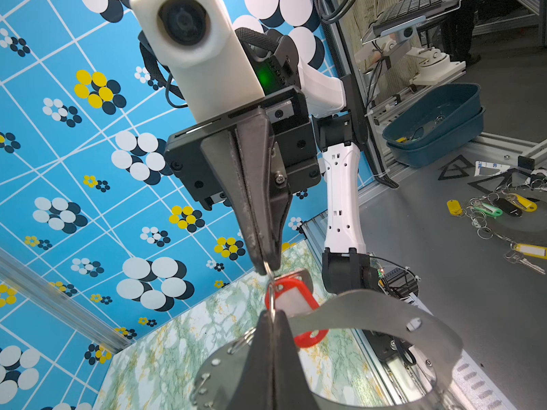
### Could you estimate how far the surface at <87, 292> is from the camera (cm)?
69.9

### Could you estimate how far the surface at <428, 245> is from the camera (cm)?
50.3

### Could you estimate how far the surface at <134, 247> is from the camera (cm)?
66.9

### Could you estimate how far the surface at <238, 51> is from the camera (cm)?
12.2

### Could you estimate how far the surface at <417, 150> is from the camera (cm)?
63.7

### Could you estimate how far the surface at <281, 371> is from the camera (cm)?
6.3

